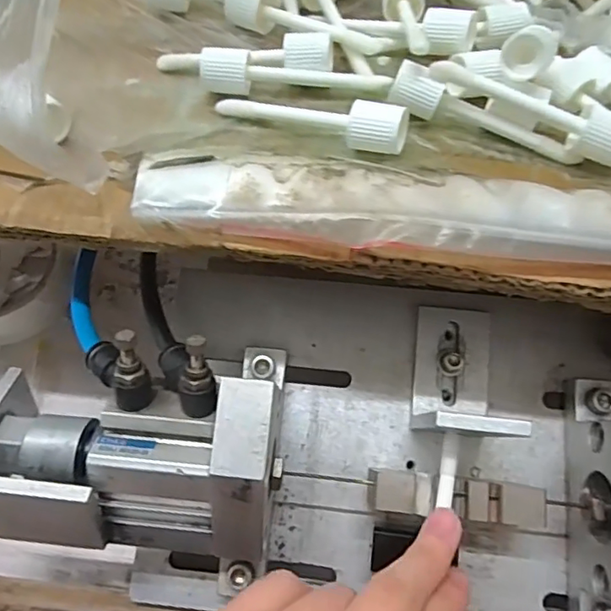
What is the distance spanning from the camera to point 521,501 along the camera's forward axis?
253 millimetres

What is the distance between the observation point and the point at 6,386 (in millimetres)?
236

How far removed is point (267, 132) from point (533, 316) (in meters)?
0.156

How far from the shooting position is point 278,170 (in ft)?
0.670

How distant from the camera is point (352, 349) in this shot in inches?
10.80

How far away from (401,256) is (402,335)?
8.4 centimetres

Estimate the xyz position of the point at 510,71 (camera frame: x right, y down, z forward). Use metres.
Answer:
(0.081, -0.092, 0.216)

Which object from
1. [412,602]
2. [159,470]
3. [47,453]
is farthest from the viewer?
[47,453]

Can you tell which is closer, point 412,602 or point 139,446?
point 412,602

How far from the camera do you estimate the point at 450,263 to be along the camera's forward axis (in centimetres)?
19.4

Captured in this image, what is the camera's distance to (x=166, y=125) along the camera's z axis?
0.234m

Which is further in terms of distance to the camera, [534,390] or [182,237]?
[534,390]

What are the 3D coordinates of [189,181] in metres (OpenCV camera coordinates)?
(-0.044, -0.047, 0.206)

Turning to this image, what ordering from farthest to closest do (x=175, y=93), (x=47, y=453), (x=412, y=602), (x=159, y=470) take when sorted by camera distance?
(x=175, y=93), (x=47, y=453), (x=159, y=470), (x=412, y=602)

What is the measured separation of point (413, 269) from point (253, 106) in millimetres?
97

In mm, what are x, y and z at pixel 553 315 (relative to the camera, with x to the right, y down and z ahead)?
(123, 5, 273)

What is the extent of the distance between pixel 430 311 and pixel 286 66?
0.133 meters

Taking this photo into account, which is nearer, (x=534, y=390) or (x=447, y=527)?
(x=447, y=527)

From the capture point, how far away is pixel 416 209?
0.192m

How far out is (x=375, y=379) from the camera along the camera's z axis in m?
0.270

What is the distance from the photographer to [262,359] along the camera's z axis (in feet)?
0.830

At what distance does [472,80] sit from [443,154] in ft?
0.099

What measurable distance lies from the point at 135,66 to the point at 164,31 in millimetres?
28
